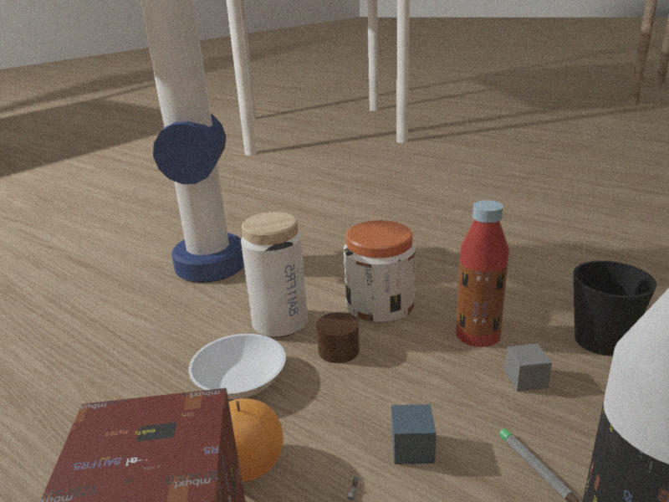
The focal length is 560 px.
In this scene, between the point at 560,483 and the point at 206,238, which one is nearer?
the point at 560,483

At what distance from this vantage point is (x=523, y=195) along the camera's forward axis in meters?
1.042

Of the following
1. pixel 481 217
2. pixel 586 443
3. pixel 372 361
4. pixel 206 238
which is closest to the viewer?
pixel 586 443

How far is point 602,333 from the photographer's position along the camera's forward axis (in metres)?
0.594

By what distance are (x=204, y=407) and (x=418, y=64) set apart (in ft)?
8.158

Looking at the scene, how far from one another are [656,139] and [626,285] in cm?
87.7

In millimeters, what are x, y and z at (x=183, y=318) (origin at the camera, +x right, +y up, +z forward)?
(-193, -86, 716)

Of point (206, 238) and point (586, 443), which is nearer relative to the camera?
point (586, 443)

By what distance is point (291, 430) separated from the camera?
530mm

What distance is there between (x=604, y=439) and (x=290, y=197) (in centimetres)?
83.3

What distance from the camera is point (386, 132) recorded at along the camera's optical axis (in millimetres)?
1496

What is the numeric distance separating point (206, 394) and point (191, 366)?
0.318 meters

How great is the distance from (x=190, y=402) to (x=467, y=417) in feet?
1.102

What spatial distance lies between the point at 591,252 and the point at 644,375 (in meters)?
0.585

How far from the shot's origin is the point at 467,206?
100.8 centimetres

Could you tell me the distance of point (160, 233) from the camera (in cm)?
96.5

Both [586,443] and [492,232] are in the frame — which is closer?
[586,443]

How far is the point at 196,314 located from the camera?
724mm

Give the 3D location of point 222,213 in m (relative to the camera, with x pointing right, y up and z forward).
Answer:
(-0.160, 0.053, 0.796)

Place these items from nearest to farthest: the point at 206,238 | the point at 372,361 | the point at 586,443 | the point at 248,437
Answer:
the point at 248,437, the point at 586,443, the point at 372,361, the point at 206,238

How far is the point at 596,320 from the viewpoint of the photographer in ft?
1.935

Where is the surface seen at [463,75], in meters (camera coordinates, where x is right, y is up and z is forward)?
(0.513, 0.696, 2.228)

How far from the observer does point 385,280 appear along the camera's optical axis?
2.138ft
